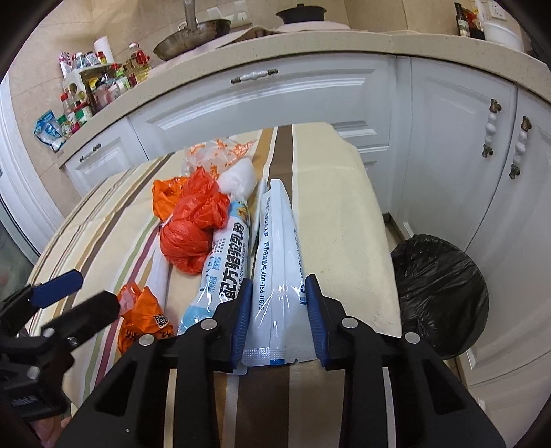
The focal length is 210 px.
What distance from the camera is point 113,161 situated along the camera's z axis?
1.695ft

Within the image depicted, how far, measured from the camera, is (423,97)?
0.375 metres

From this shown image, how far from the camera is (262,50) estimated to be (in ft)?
1.216

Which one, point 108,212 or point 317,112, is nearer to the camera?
point 108,212

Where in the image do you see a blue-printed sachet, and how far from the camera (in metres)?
(227, 262), 0.138 metres

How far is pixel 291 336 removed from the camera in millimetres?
100

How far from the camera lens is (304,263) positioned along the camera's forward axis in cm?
15.4

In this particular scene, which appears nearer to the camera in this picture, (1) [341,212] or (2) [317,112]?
(1) [341,212]

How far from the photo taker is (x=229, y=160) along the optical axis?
24.7 centimetres

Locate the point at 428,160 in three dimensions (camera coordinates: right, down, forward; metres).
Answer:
(0.419, -0.201, 0.458)

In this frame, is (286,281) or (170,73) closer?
(286,281)

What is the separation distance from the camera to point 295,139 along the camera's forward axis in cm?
33.3

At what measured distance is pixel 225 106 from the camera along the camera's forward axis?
19.10 inches

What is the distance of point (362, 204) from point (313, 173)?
0.255 feet

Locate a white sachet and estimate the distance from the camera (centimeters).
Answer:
(278, 262), 12.1 centimeters

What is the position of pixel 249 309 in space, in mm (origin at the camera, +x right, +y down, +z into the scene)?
(-15, 42, 107)

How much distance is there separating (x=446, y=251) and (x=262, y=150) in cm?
45.1

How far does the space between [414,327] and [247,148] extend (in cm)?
47.5

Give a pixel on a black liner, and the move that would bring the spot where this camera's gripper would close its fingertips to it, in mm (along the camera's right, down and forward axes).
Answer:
[441, 293], offset (375, 106, 237)

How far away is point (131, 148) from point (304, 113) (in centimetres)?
54.0
